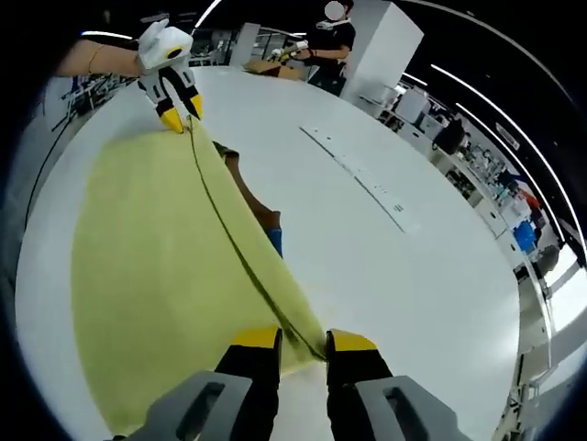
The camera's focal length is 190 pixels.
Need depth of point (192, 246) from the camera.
Around 5.1 inches.

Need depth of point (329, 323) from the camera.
Around 5.4 inches.

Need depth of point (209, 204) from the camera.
Around 6.4 inches.

